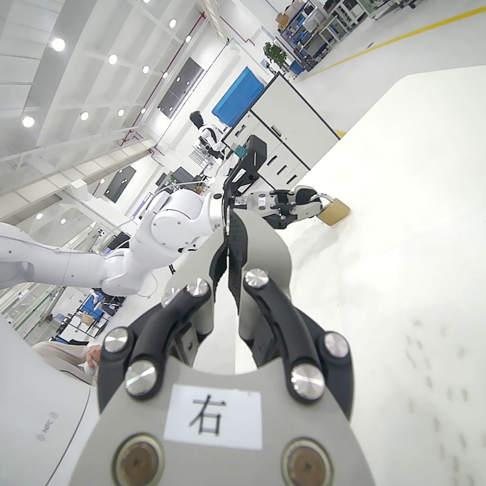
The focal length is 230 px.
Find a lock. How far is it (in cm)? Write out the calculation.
Location: (334, 211)
Opposite edges: (321, 219), (335, 199)
Apparent size = √((335 − 321)² + (219 − 199)²) = 24 px
Actual size ≈ 4.1 cm
Distance from the camera = focal length × actual size / apparent size = 230 × 4.1 / 24 = 39.3 cm
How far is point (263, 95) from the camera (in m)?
2.04
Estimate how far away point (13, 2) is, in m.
2.15
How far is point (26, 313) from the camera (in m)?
4.31
